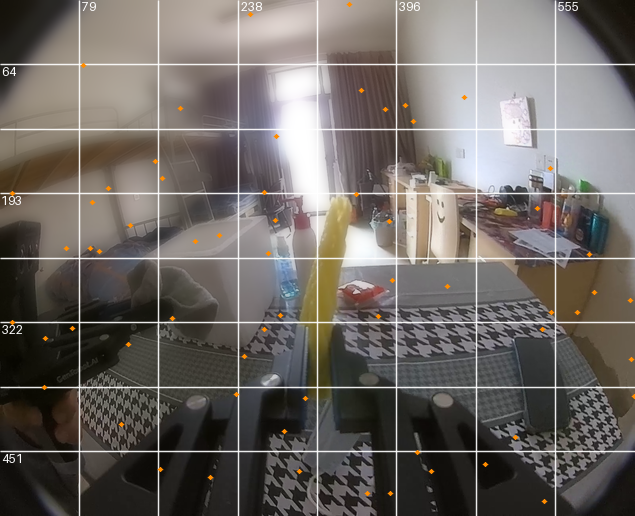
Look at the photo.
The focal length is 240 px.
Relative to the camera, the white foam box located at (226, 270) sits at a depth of 307 millimeters.
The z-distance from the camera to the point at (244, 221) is 429 millimeters.
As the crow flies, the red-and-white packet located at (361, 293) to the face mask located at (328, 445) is 274 millimeters.
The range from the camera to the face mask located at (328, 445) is 179 millimeters.
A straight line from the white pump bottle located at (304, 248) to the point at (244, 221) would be 136 millimeters long.
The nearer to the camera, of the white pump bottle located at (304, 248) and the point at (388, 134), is the white pump bottle located at (304, 248).
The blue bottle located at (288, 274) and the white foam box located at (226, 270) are 164 millimeters apart.
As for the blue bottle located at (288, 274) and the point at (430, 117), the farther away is the point at (430, 117).
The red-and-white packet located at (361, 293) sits 417 millimeters from the camera.
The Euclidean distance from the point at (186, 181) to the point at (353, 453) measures 2290 millimeters.
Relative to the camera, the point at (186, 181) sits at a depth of 1857 millimeters.
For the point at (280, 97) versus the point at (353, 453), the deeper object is the point at (280, 97).
